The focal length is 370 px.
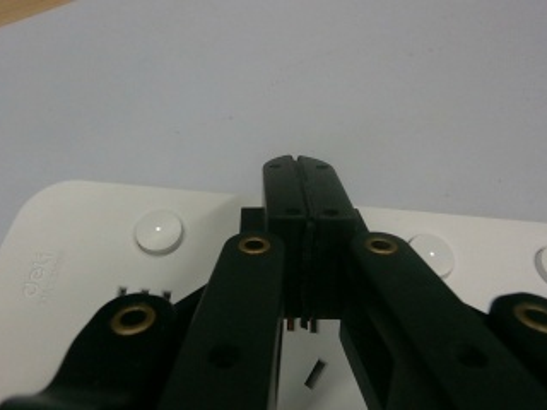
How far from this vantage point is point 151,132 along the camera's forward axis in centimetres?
18.2

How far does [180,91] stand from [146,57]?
3.6cm

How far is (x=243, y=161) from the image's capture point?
17.5 centimetres

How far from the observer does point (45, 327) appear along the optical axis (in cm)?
10.0

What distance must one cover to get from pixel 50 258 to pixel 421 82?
200mm

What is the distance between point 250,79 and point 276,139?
0.148ft

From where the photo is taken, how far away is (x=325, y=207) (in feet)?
0.283

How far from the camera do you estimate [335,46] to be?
22.4 centimetres

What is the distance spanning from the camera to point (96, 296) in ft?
0.345

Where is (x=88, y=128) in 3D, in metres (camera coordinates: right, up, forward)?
(-0.091, 0.037, 0.181)

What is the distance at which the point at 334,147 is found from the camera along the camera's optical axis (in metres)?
0.183

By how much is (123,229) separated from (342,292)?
2.85 inches

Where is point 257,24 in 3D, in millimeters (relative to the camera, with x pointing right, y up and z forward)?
(-10, 113, 232)

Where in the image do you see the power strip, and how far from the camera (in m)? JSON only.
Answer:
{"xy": [69, 282], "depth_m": 0.107}

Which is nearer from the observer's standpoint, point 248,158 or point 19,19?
point 248,158

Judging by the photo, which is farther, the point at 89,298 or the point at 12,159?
the point at 12,159

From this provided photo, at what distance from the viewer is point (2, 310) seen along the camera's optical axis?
10.1cm

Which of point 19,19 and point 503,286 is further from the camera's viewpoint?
point 19,19
